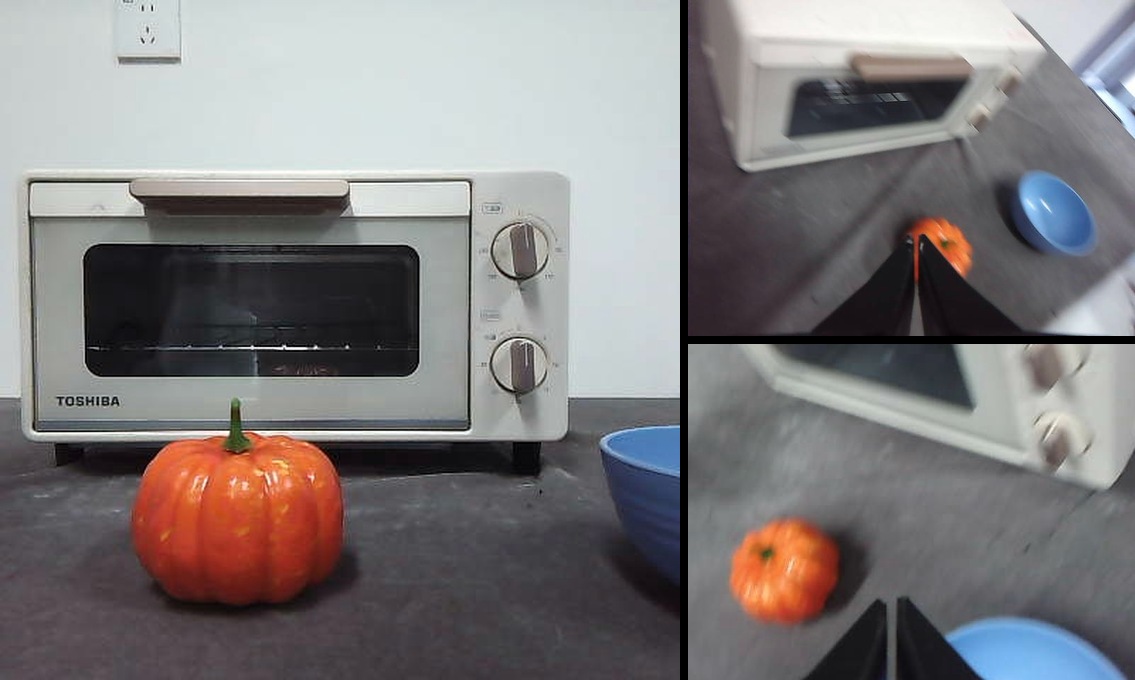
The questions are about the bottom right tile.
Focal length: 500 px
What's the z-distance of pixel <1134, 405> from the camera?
0.316 metres

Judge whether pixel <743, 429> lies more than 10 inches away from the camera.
yep

